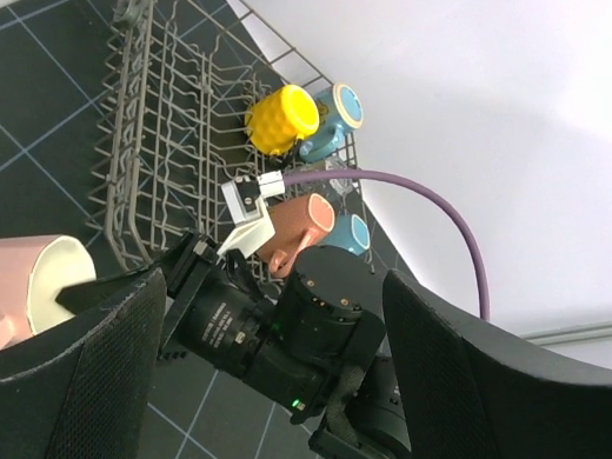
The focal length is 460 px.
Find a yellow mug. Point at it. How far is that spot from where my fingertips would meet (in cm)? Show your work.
Where the fingertips would meet: pixel (273, 285), depth ~ 14.9 cm
Yellow mug: pixel (284, 119), depth ~ 67.4 cm
Ahead = object depth - fingertip depth = 67.4 - 14.9 = 52.5 cm
Right of the fingertips ~ 0.4 cm
Down from the fingertips ~ -17.7 cm
Distance = sqrt(ahead**2 + right**2 + down**2) = sqrt(52.5**2 + 0.4**2 + (-17.7)**2) = 55.4 cm
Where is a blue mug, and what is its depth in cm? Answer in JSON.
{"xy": [341, 113], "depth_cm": 74.3}
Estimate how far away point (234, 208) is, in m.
0.348
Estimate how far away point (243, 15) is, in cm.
82.0
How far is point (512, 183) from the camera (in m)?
0.896
